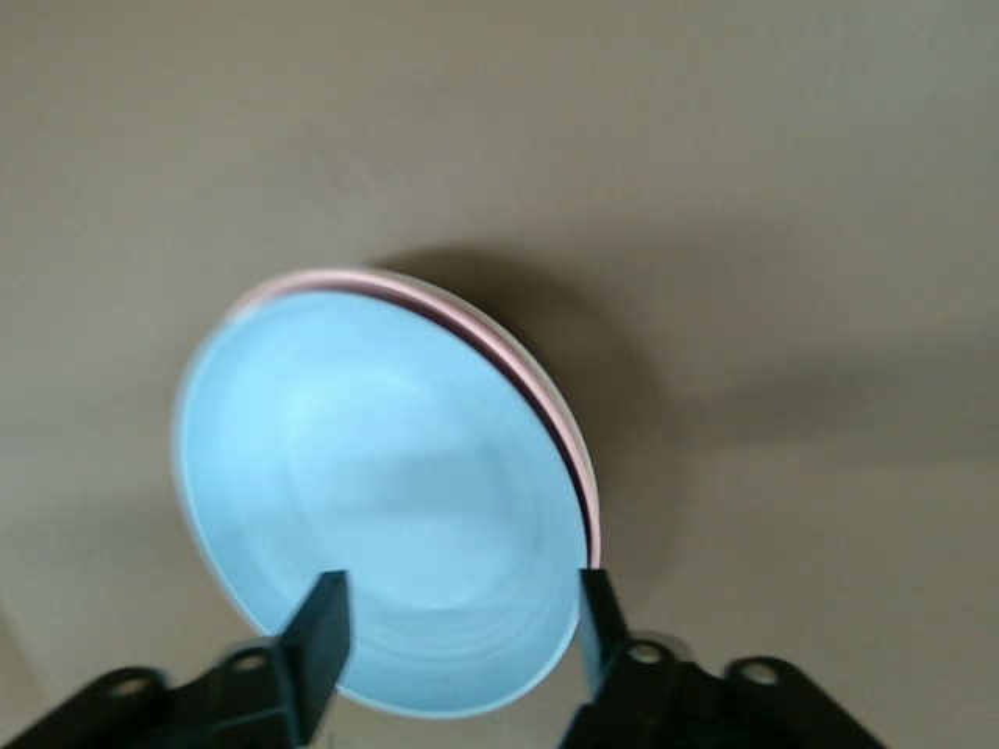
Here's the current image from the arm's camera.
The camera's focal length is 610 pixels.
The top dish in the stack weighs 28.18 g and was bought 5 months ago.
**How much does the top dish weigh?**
28.18 g

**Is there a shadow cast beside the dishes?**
Yes, a dark shadow falls beside them.

**How far does the hand need to go straight ahead to be even with the blue plate located at <375, 500> in meters? Round it.**
0.11

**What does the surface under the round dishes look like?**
It is a plain, smooth-looking greyish-beige surface.

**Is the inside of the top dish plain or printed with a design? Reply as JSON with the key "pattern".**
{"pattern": "plain"}

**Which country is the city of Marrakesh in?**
Marrakesh is in Morocco.

**Is the blue plate located at <375, 500> on the left or right of the gripper as seen in the photo?**
left

